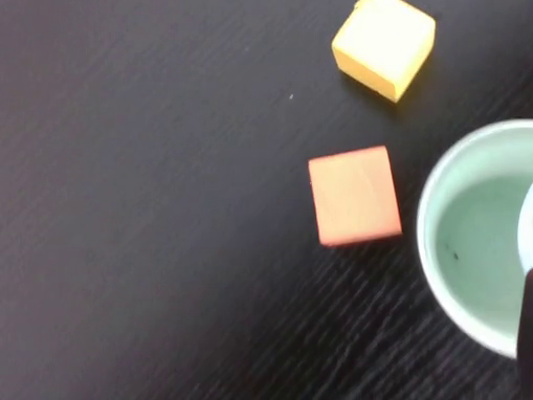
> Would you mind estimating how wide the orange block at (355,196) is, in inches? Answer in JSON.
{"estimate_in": 1.5}
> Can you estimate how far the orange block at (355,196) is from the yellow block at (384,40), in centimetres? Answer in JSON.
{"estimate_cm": 7.9}
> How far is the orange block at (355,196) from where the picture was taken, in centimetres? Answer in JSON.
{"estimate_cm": 29.1}
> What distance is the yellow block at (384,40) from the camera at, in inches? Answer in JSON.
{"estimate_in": 12.2}
